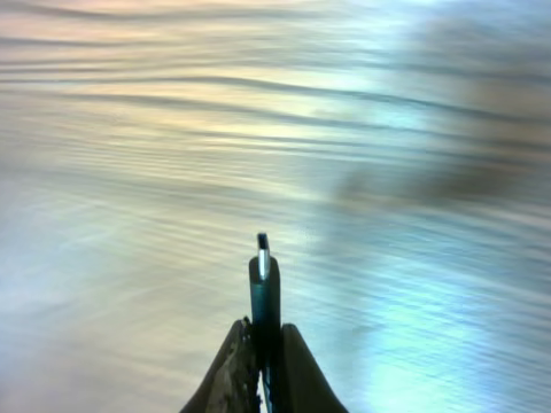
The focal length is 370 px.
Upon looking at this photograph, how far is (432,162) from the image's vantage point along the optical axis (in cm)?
10.2

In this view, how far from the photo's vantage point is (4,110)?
0.544 ft

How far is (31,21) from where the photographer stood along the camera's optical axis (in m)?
0.142

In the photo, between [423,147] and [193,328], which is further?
[193,328]

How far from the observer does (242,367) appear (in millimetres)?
67

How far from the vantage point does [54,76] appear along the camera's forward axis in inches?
5.77

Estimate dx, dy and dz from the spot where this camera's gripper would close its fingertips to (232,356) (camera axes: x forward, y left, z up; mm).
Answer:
(-23, 8, 5)

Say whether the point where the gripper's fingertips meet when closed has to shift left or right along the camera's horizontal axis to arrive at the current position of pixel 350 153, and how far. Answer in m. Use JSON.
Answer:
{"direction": "right", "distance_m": 0.023}

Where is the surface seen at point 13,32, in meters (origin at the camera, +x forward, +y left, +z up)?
(0.147, 0.105, 0.070)

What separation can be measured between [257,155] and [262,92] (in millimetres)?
20

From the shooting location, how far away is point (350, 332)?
0.434 ft

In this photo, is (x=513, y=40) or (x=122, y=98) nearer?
(x=513, y=40)

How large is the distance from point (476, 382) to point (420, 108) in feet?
0.295

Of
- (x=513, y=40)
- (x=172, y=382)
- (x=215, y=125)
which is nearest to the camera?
(x=513, y=40)

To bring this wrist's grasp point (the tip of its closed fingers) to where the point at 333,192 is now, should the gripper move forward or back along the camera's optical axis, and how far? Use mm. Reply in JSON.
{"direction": "forward", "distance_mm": 22}

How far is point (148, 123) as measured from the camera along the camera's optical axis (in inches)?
5.35

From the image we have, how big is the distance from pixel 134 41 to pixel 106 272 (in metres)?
0.106

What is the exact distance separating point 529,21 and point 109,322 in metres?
0.204

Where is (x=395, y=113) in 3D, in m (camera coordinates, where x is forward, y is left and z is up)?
(0.102, -0.033, 0.026)

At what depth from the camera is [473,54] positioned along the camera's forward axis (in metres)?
0.090

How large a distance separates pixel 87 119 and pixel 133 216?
0.042 meters

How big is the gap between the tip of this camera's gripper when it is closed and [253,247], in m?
0.046

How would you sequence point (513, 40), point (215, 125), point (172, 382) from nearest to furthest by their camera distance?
point (513, 40)
point (215, 125)
point (172, 382)

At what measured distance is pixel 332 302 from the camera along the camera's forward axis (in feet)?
0.430

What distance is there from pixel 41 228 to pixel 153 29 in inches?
4.78

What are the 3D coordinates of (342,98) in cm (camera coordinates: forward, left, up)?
(10.6, -1.9, 3.1)

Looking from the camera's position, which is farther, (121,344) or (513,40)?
(121,344)
